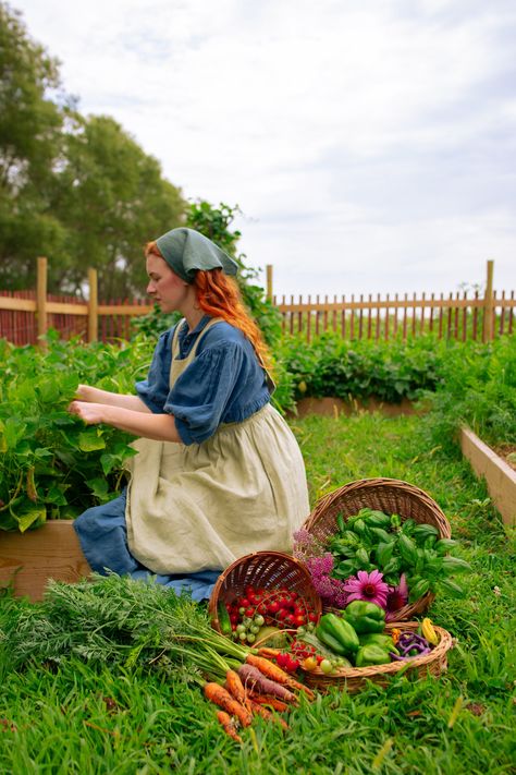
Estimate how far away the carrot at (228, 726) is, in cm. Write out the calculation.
Opposite edges: (219, 710), (239, 742)
Physical size ~ 10.1 cm
Size in the image = sqrt((239 - 219)**2 + (742 - 710)**2) = 38 px
Focal length ~ 670 px
Distance = focal length * physical size / size in the image = 670 * 10.1 / 38 = 178.1 cm
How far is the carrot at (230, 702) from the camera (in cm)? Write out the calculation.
Opposite edges: (205, 684), (251, 722)
Physical size ~ 16.6 cm
Size in the image = sqrt((251 - 205)**2 + (722 - 684)**2) = 60 px
Distance = focal length * physical size / size in the image = 670 * 16.6 / 60 = 185.4 cm
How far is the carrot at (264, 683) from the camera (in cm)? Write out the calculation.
Opposite edges: (238, 667), (291, 703)
Physical size ~ 18.3 cm
Size in the image = sqrt((291 - 238)**2 + (703 - 667)**2) = 64 px
Distance = focal length * physical size / size in the image = 670 * 18.3 / 64 = 191.6 cm
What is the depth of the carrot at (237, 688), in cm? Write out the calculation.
Opposite edges: (229, 670), (246, 706)
Physical size ~ 11.6 cm
Size in the image = sqrt((246 - 229)**2 + (706 - 670)**2) = 40 px
Distance = focal length * physical size / size in the image = 670 * 11.6 / 40 = 194.3 cm
